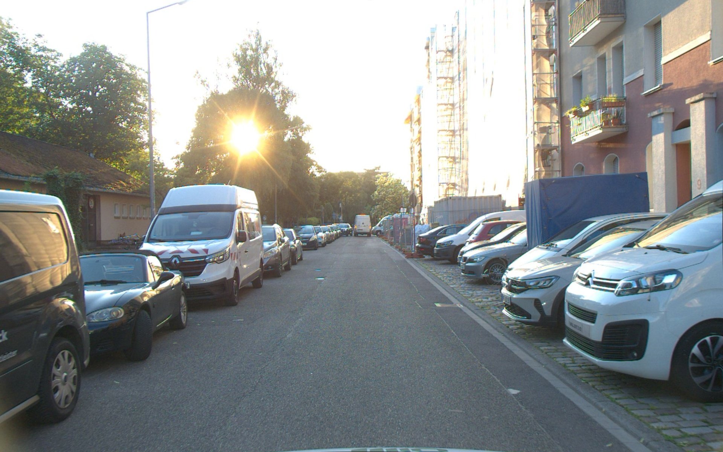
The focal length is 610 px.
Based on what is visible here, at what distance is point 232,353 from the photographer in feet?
24.3

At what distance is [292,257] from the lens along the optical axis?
21504mm

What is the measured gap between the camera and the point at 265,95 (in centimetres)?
4352

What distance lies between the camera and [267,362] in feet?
22.6

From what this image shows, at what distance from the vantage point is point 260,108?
146ft

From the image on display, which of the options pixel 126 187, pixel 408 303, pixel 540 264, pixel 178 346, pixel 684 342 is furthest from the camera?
pixel 126 187

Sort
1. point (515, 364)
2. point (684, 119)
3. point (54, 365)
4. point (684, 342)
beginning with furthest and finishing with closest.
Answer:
1. point (684, 119)
2. point (515, 364)
3. point (684, 342)
4. point (54, 365)

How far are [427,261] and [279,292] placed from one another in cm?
1135

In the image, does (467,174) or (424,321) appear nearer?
(424,321)

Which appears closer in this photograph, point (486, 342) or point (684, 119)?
point (486, 342)

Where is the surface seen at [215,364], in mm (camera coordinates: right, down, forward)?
(-1700, 1507, 6783)

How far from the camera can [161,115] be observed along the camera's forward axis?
51.4 m

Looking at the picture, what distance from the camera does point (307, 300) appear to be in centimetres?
1276

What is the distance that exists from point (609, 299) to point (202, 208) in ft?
30.5

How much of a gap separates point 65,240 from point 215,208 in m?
7.89

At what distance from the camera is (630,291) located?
5.57 metres

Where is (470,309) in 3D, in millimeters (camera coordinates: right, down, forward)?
(1993, 1598, 11721)

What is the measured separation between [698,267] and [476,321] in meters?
5.06

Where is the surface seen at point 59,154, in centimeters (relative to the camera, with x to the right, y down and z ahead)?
(-1888, -399, 3731)

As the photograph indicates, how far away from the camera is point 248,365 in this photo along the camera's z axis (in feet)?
22.4

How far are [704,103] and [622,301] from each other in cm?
1220

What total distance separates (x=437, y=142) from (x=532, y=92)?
22132 millimetres

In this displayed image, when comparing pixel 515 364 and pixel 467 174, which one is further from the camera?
pixel 467 174
